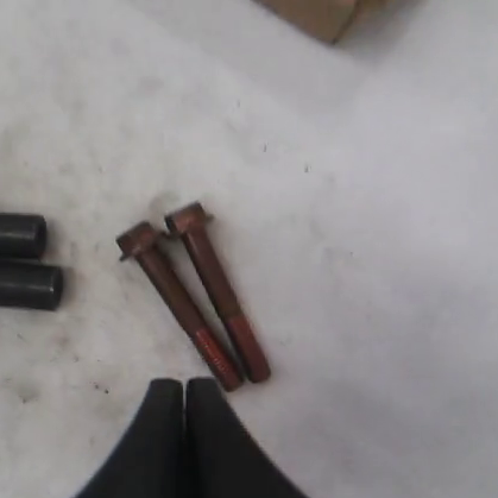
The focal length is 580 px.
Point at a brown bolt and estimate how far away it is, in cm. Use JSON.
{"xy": [139, 243], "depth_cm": 21.7}
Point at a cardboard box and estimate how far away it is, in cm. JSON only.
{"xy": [332, 23], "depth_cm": 21.8}
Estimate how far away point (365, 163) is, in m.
0.233
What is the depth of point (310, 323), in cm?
22.9
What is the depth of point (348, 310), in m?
0.230
